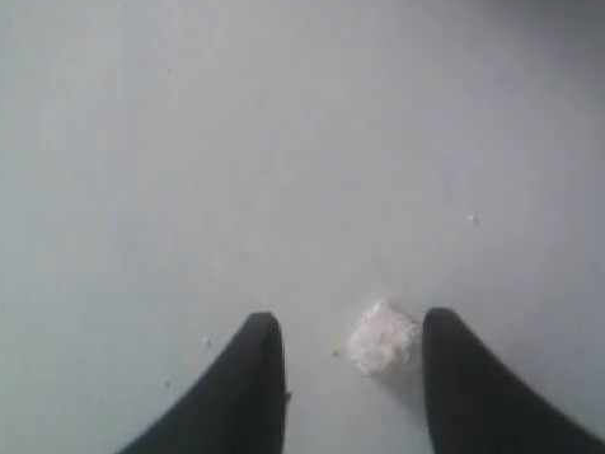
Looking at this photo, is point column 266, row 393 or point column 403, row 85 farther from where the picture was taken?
Point column 403, row 85.
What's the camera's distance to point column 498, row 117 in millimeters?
149mm.
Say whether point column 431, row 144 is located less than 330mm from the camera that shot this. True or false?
True.
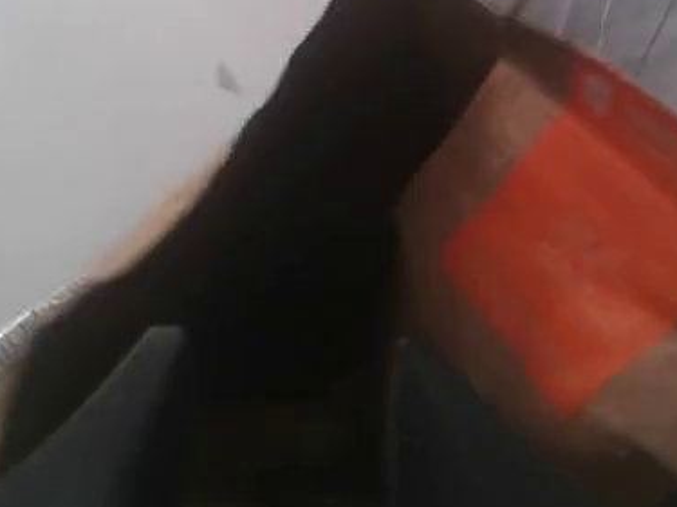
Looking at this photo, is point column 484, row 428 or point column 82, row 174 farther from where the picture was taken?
Point column 82, row 174.
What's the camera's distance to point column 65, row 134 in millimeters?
574mm.
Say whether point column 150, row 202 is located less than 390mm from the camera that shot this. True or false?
False.
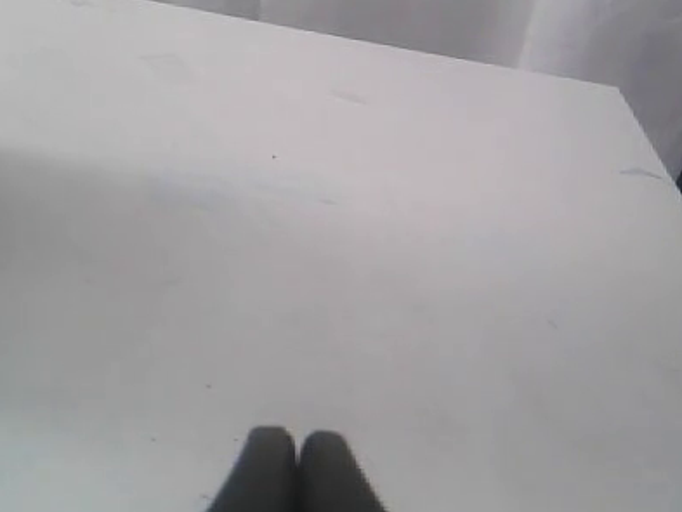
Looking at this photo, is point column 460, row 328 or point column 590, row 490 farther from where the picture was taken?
Point column 460, row 328.
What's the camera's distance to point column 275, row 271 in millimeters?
430mm.
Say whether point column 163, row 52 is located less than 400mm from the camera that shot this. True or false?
False.
